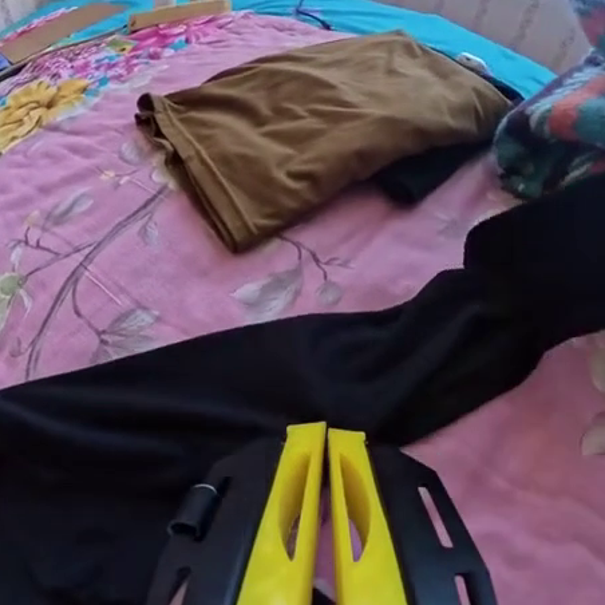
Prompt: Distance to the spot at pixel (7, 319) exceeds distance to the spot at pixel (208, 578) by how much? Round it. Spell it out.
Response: Thirteen centimetres

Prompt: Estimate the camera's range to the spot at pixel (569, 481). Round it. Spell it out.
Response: Fourteen centimetres

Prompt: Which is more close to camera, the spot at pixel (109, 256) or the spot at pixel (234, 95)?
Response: The spot at pixel (109, 256)

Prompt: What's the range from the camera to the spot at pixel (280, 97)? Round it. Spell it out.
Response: Twenty-six centimetres

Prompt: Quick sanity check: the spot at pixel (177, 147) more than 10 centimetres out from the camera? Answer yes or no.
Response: Yes

